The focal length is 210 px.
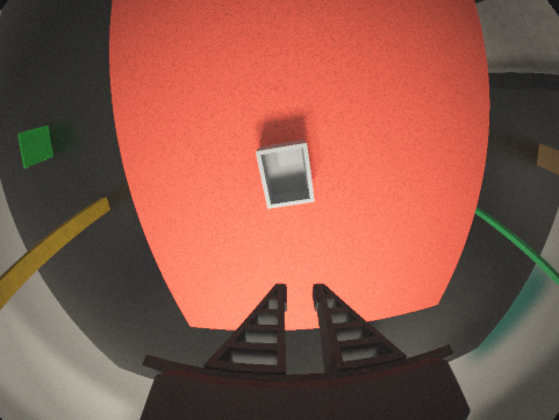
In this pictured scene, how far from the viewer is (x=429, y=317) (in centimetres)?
192.7

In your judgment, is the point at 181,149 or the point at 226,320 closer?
the point at 181,149

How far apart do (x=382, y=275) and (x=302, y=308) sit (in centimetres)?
24.9

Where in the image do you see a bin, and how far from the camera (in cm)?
(285, 173), 41.0 cm

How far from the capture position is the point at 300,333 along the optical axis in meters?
1.944

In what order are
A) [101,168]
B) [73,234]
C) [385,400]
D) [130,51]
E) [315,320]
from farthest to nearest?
[101,168] → [73,234] → [315,320] → [130,51] → [385,400]

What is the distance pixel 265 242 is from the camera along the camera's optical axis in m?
0.480

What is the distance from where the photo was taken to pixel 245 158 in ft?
1.318

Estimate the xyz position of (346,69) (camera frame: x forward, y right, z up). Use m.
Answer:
(0.324, 0.125, 0.261)

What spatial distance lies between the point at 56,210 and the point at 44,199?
268 mm

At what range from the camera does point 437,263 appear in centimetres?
51.1

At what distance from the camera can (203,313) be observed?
1.976 ft

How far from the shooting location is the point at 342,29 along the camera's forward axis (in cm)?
28.9

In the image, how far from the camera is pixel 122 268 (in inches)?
65.03

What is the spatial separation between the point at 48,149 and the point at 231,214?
2208 millimetres

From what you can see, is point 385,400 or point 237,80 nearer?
point 385,400

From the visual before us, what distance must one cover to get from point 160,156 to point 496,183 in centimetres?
237.7

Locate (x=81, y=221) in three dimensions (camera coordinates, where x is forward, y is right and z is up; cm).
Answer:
(105.8, -140.2, -7.4)
